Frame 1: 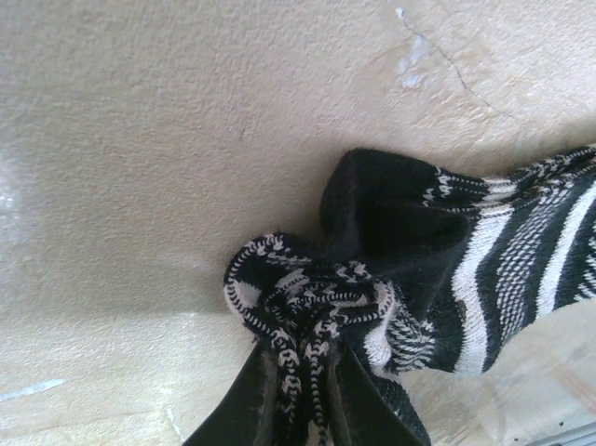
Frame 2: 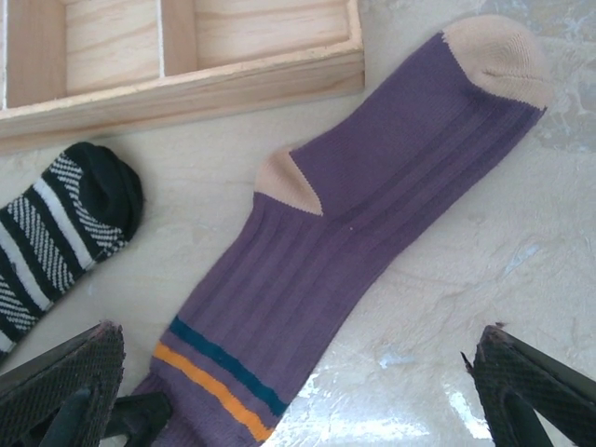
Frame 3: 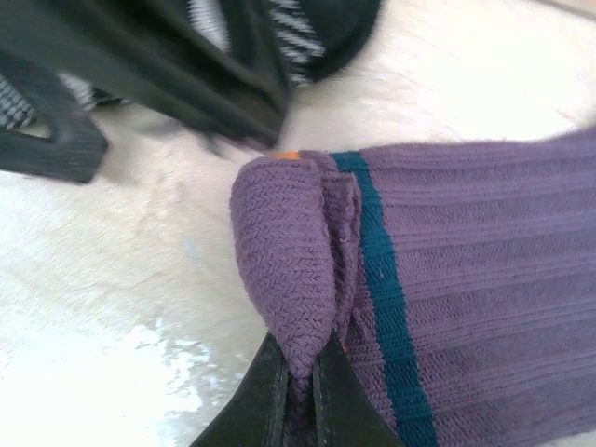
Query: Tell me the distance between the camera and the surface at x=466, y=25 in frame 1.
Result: 81 mm
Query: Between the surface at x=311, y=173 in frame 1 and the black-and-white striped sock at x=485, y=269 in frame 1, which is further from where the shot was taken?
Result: the black-and-white striped sock at x=485, y=269 in frame 1
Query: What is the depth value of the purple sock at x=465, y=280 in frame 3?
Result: 102 mm
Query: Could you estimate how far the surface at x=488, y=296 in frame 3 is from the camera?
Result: 101 mm
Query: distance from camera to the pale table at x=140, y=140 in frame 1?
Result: 68 mm
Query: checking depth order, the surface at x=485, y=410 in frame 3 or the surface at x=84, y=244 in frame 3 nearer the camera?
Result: the surface at x=485, y=410 in frame 3
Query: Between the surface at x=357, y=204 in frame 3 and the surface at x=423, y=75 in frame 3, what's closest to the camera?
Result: the surface at x=357, y=204 in frame 3
